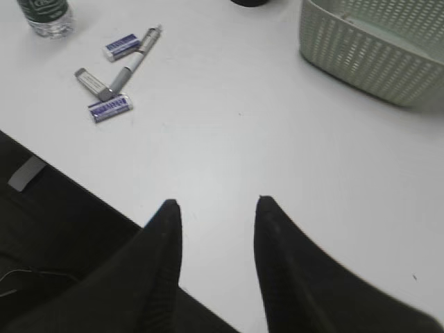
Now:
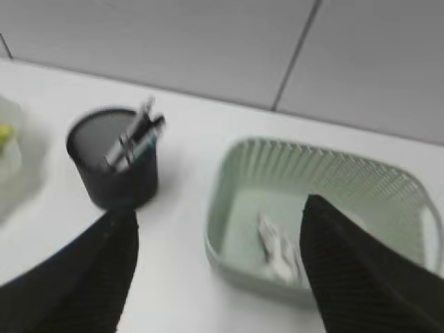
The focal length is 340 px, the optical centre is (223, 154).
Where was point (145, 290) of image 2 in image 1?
[252, 43]
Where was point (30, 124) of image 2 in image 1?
out of view
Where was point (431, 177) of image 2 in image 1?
out of view
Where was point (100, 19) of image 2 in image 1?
out of view
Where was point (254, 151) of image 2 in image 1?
out of view
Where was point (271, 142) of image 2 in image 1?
out of view
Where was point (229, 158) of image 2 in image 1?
out of view
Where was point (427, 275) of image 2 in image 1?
on the gripper
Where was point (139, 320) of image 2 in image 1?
[244, 56]
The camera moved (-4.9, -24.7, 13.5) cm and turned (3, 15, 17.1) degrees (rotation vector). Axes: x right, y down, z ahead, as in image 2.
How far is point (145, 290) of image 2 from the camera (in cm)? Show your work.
Same point in image 1: (252, 43)
Lens distortion: small
Corrected for the turn = (252, 43) rotated by (-3, -15, -17.1) degrees = (132, 69)
Parallax in y = 69 - 290 = -221 px
Pixels from centre = 69 - 154 = -85 px
Depth = (focal length · move down - pixels from centre · move ahead) / parallax = (340 · (-24.7) - (-85) · 13.5) / (-221) = (-8398 - (-1147.5)) / (-221) = -7250.5 / (-221) = 32.8 cm
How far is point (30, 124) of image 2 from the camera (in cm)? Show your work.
Same point in image 1: out of view, so can't triangulate
Depth by eye ≈ 42.5 cm
